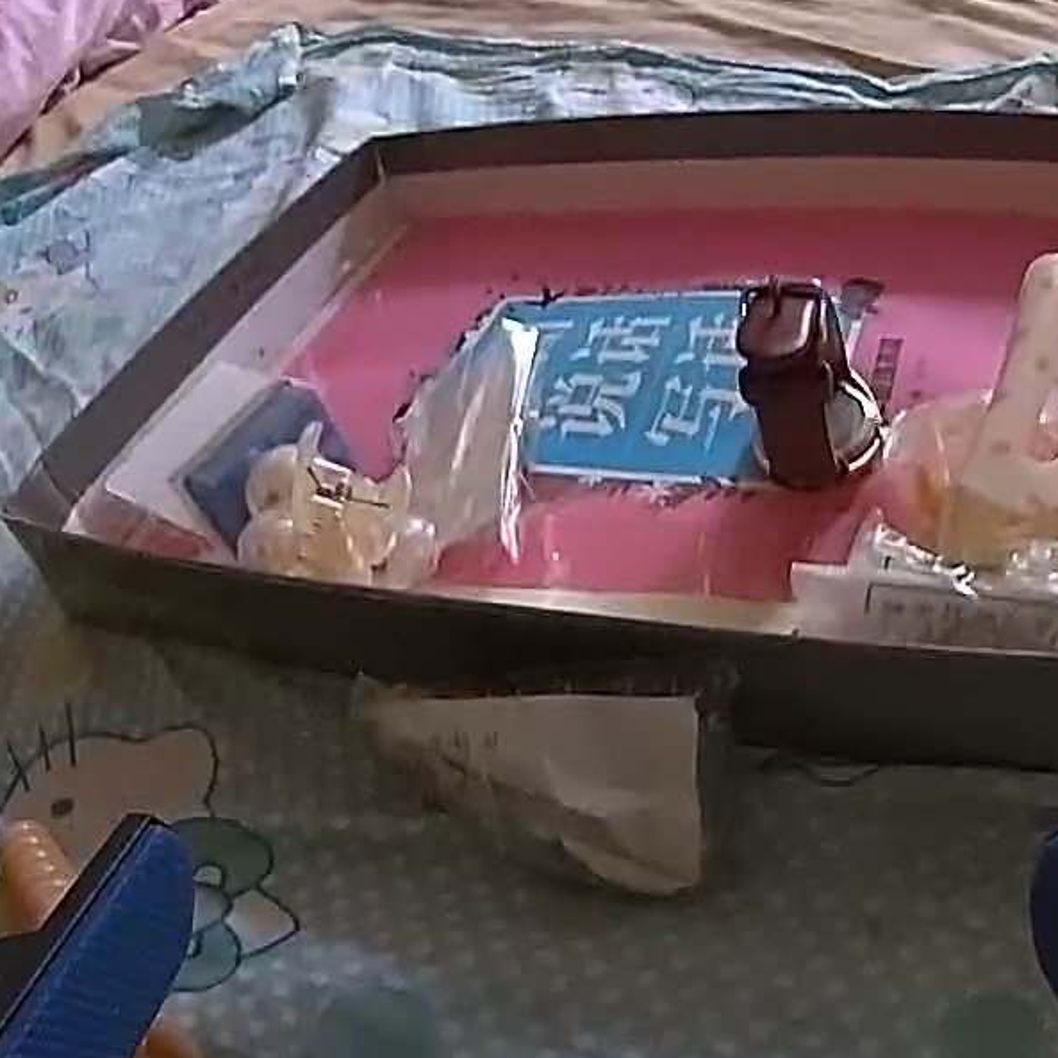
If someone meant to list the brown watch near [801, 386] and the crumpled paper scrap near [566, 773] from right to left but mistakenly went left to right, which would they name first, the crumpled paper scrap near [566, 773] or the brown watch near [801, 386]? the crumpled paper scrap
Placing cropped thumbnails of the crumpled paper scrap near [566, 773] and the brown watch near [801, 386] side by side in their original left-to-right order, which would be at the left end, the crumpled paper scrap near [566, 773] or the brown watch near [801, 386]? the crumpled paper scrap
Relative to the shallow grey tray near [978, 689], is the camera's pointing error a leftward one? yes
